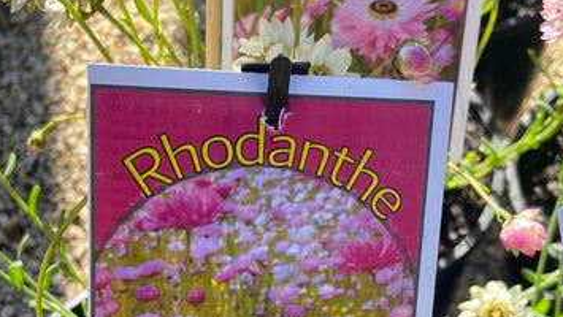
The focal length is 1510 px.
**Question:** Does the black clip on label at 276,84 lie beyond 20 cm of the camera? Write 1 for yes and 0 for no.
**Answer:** 1

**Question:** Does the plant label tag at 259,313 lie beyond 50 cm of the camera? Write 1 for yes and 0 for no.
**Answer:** 0

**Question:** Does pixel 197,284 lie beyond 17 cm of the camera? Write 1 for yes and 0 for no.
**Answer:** 1

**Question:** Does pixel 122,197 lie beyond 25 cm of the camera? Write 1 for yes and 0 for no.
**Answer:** 1

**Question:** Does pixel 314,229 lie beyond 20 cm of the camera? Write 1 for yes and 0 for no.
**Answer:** 1

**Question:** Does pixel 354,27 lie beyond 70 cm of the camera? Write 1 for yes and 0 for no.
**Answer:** 0

